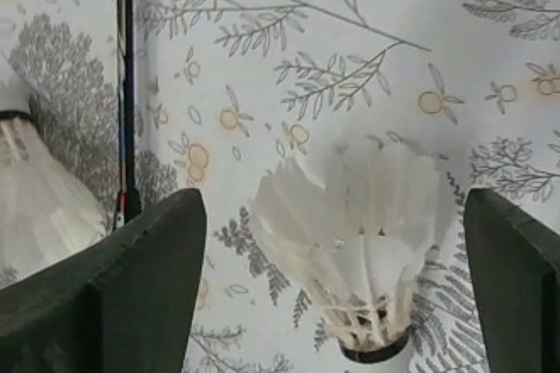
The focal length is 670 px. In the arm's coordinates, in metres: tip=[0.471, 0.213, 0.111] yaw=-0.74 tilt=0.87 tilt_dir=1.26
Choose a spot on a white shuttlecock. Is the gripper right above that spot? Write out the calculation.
White shuttlecock: pixel (357, 246)
Going straight down, the gripper lands at: (453, 145)
Error right in the picture ≈ -0.017 m
Error up in the picture ≈ -0.025 m
Picture right, in the arm's axes = (cos(yaw), sin(yaw)) = (cos(-0.74), sin(-0.74)) = (0.738, -0.674)
Picture up, in the arm's axes = (-sin(yaw), cos(yaw)) = (0.674, 0.738)
Move = error right * picture right + error up * picture up = -0.017 * (0.738, -0.674) + (-0.025) * (0.674, 0.738) = (-0.029, -0.007) m
Target = tip + move = (0.471, 0.213) + (-0.029, -0.007) = (0.442, 0.206) m
Length of the move = sqrt((-0.029)^2 + (-0.007)^2) = 0.030 m
Lined up (within 0.02 m)? 0.030 >= 0.02, so no
